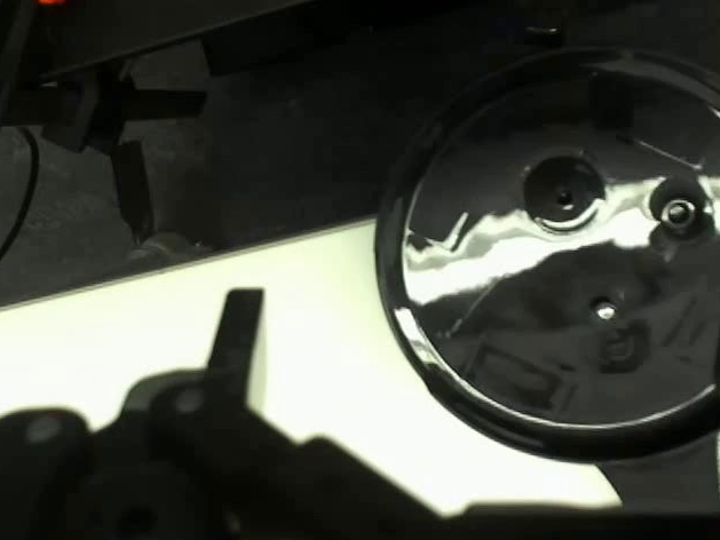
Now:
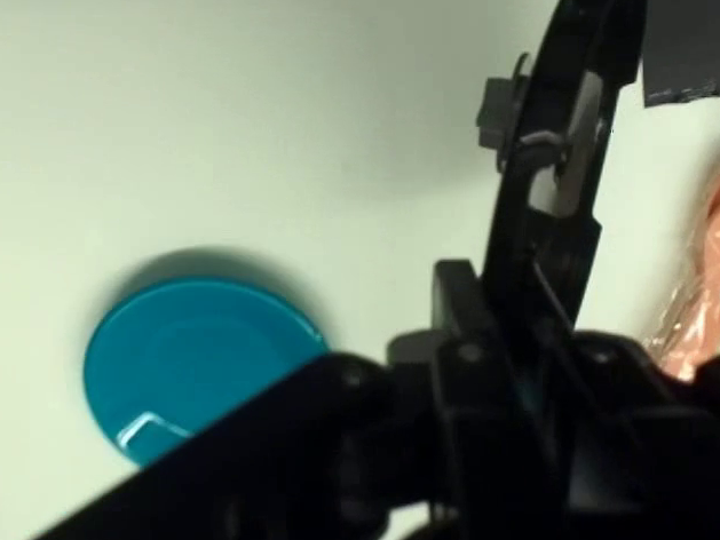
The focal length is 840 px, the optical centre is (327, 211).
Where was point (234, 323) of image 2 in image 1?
out of view
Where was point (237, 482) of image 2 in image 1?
on the gripper
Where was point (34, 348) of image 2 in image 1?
out of view
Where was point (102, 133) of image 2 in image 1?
hidden
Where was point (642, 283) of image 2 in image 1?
out of view
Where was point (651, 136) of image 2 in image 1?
hidden
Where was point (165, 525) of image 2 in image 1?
on the gripper
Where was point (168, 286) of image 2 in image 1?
out of view
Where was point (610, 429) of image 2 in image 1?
on the gripper
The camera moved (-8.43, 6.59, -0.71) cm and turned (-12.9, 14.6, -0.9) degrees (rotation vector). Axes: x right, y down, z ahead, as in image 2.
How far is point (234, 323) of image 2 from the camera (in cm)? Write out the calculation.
Same point in image 1: out of view, so can't triangulate
Depth ~ 31.8 cm
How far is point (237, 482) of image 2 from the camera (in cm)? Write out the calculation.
Same point in image 1: it moves with the camera, so can't triangulate
Depth ~ 9.8 cm
